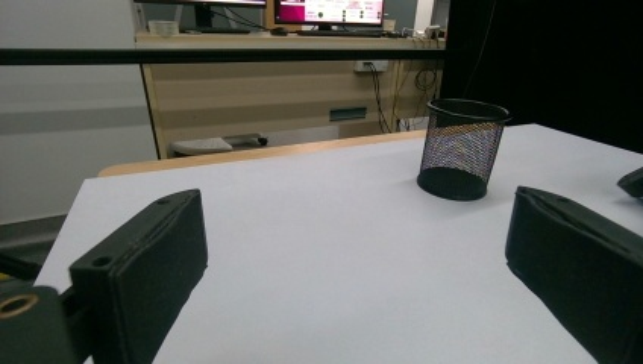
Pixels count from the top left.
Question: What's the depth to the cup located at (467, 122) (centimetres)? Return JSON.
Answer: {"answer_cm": 33.5}

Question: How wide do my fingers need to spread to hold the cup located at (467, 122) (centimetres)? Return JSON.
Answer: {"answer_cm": 7.4}

